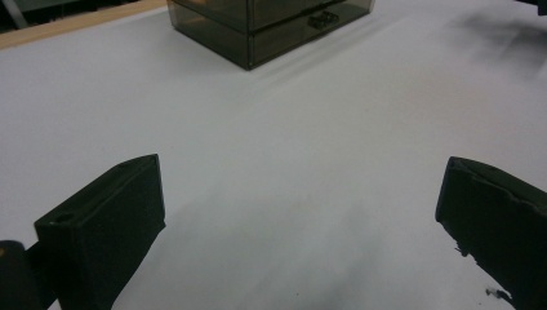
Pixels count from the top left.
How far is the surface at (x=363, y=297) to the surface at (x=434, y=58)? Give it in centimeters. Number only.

27.9

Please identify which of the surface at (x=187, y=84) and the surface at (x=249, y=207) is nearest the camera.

surface at (x=249, y=207)

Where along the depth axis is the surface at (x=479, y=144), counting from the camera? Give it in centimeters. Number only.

21.6

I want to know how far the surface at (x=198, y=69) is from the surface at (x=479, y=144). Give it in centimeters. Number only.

25.2

